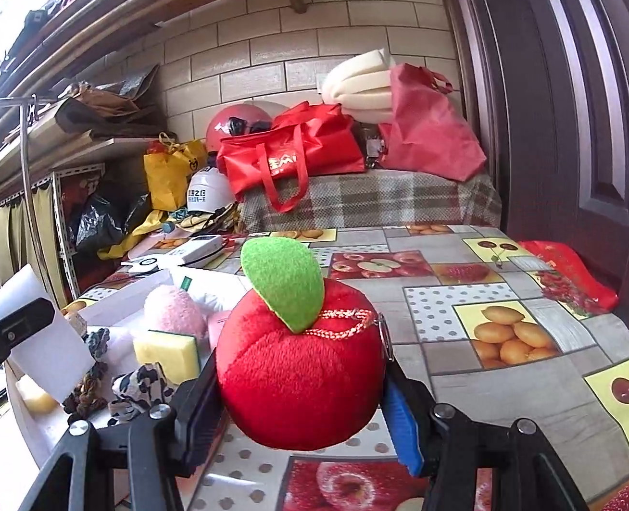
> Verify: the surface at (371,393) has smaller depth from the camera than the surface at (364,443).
yep
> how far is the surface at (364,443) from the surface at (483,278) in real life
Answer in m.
~0.323 m
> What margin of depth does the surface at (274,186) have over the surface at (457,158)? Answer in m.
~0.122 m
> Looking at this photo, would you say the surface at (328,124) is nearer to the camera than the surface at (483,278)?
nope
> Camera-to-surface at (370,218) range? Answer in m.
~0.790 m
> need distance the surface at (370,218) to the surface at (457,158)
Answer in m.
~0.287 m
